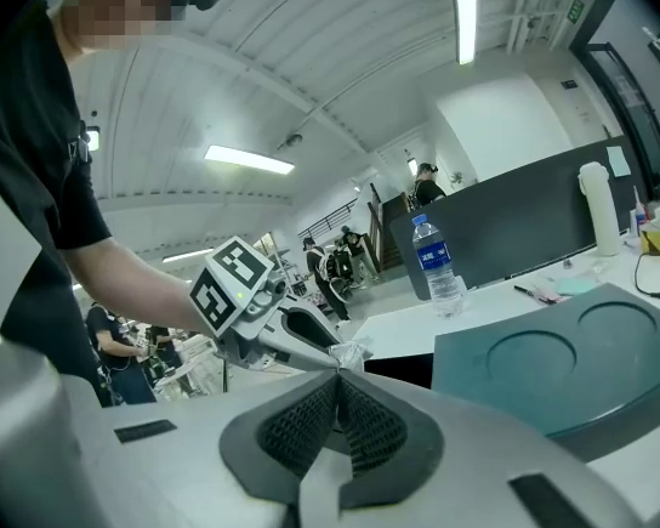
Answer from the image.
**Question:** Which object lies further away from the lens, the spot at pixel (309, 311) or the spot at pixel (504, 226)?
**Answer:** the spot at pixel (504, 226)

**Question:** Camera-wise, the spot at pixel (348, 355) or the spot at pixel (243, 196), which is closer?
**Answer:** the spot at pixel (348, 355)

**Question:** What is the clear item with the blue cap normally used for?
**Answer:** Holding drinking water

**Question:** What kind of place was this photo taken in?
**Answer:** It was taken in a large indoor workspace with white walls, ceiling lights and white tables.

**Question:** State how much farther from the camera the spot at pixel (421, 114) is than the spot at pixel (489, 399). Answer in feet. No need to be exact.
**Answer:** 8 feet

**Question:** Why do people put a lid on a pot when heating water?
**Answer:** A lid keeps the heat in, so the water boils sooner.

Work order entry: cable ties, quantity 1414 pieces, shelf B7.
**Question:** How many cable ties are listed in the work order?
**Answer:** The work order lists 1414 cable ties.

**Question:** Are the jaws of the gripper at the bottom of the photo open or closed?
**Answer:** The gripper's jaws look closed, with their tips together.

